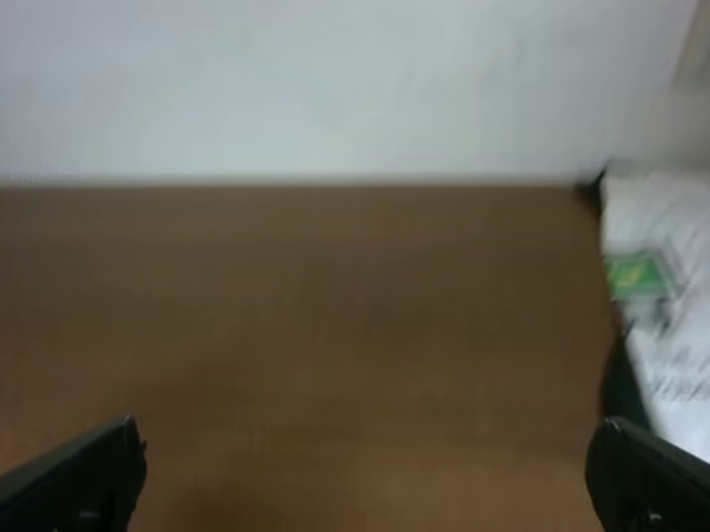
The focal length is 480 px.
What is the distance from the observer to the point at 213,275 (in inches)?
20.29

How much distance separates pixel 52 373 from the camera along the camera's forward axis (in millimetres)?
412

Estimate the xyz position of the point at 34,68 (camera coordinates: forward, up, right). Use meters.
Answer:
(0.625, 0.256, -0.415)

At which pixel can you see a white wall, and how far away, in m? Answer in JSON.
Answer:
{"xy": [266, 74], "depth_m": 0.610}

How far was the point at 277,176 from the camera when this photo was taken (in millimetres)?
689

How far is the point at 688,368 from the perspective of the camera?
0.372 meters

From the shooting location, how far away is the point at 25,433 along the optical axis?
1.197 ft

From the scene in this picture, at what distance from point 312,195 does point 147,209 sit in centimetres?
22.0

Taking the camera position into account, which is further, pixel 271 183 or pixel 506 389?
pixel 271 183

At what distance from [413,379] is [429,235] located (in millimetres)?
215

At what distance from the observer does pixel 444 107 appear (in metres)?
0.618

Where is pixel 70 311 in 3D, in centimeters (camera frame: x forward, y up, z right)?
(47.9, -4.5, -28.2)

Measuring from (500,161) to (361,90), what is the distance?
0.697 ft

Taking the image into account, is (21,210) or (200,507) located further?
(21,210)

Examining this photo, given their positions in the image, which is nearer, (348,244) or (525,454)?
(525,454)

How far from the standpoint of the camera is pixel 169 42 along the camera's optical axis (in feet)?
1.954

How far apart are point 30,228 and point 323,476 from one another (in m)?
0.525

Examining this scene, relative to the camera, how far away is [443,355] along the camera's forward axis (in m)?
0.406
